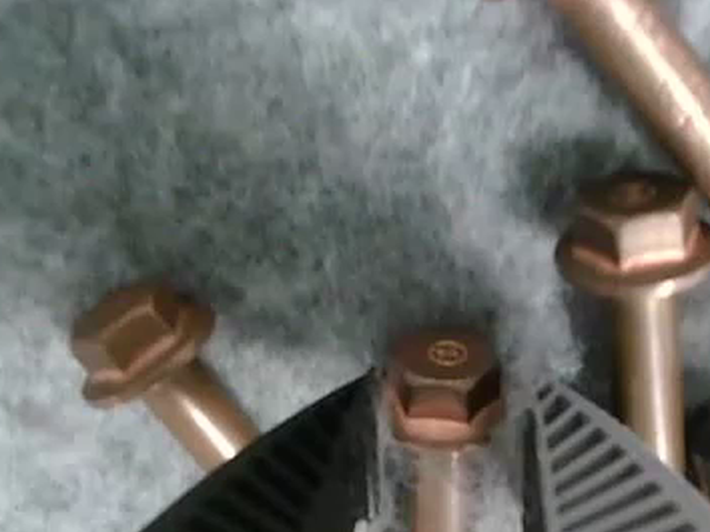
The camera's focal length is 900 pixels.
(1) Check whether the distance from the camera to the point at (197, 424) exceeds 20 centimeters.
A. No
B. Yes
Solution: A
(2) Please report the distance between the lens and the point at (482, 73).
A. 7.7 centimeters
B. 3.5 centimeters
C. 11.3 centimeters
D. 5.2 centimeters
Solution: C
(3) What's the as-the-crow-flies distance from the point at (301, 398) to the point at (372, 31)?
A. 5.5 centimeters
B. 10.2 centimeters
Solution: A
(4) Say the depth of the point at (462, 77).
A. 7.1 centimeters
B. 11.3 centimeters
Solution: B
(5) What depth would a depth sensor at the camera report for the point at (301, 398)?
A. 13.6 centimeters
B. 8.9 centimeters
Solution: A
